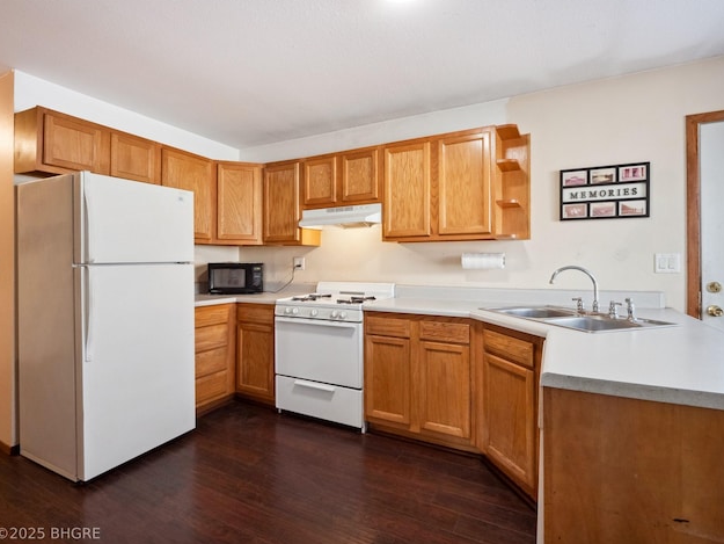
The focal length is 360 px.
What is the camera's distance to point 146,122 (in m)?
2.93

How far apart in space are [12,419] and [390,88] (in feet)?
10.5

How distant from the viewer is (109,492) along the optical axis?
1.85m

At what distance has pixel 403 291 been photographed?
2972mm

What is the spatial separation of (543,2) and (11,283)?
331 centimetres

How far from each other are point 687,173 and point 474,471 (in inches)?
84.5

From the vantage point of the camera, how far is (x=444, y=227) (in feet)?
8.39

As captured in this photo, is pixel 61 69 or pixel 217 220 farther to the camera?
pixel 217 220

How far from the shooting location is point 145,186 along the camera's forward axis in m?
2.17

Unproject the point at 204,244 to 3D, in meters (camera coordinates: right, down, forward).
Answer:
(-1.43, -0.25, 3.29)

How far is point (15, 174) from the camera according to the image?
2207 mm

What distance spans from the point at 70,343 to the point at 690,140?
3688 millimetres

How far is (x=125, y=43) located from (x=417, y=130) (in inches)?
78.8

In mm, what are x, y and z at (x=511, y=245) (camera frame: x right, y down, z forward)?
(1088, -196, 2652)

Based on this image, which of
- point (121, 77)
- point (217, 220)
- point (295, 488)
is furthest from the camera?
point (217, 220)

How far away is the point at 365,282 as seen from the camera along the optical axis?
10.4 feet

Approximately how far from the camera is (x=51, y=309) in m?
2.02

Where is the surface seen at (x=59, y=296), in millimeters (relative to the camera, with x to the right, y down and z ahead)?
(-1658, 132, 1980)

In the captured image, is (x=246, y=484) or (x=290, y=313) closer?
(x=246, y=484)

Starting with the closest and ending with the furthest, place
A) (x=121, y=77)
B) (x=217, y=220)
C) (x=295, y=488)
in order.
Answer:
(x=295, y=488), (x=121, y=77), (x=217, y=220)

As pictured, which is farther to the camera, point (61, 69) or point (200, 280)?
point (200, 280)

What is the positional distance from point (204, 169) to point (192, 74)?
1006mm

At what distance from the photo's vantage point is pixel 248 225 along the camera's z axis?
332 centimetres
